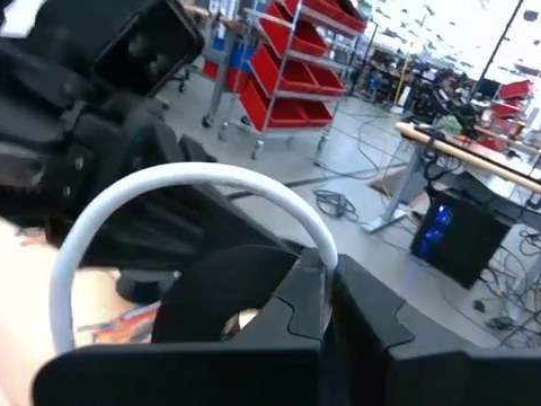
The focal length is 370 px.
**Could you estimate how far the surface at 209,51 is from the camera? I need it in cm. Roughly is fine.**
338 centimetres

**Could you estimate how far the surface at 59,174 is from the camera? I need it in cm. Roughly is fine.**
12 centimetres

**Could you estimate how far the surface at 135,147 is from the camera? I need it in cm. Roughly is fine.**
13 centimetres

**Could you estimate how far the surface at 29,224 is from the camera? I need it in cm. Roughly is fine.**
14 centimetres

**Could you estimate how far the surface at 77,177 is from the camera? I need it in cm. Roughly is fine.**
12 centimetres

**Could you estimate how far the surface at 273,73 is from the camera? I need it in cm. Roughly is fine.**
296 centimetres

